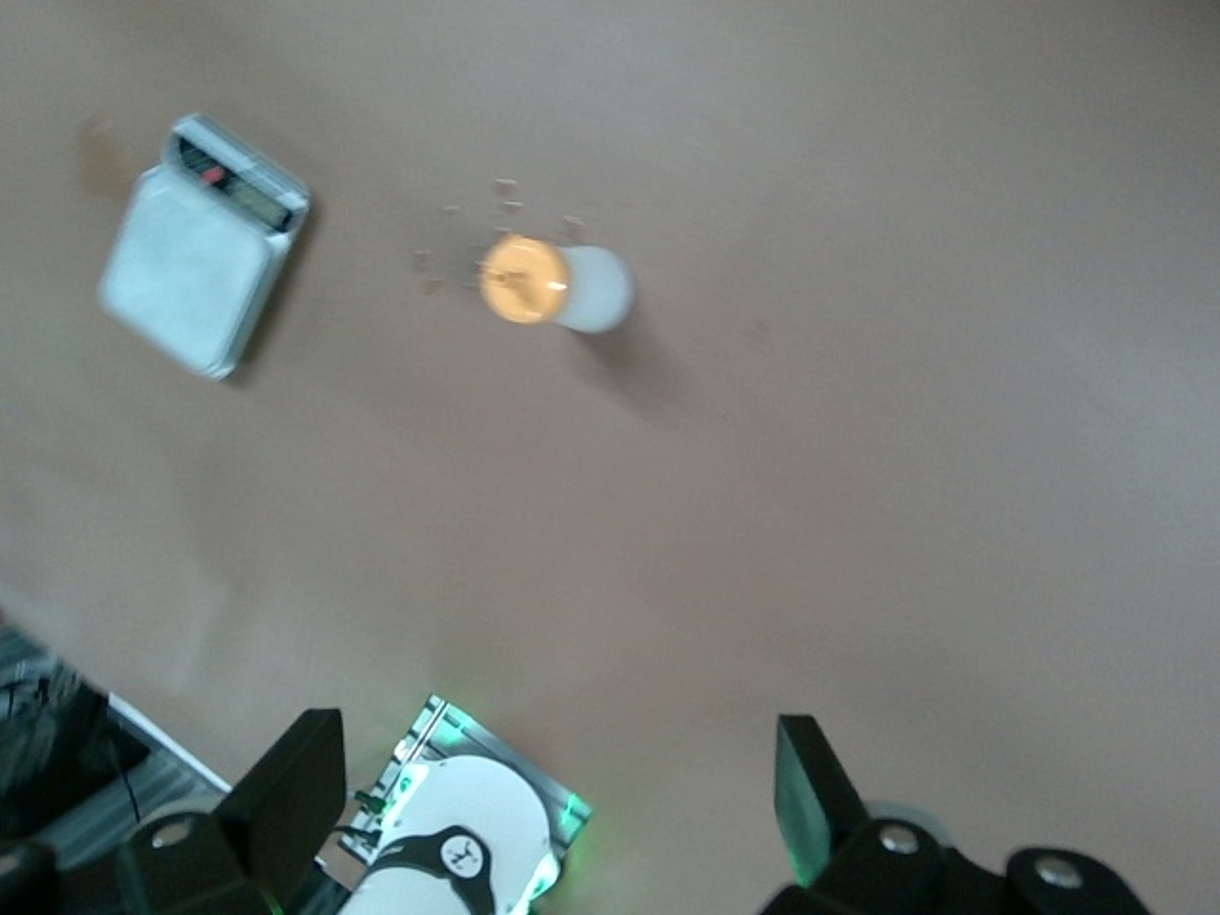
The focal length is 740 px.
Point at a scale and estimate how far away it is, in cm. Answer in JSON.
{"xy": [214, 220], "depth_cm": 65.3}
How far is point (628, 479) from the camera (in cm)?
64.5
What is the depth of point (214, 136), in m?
0.652
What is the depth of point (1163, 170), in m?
0.510
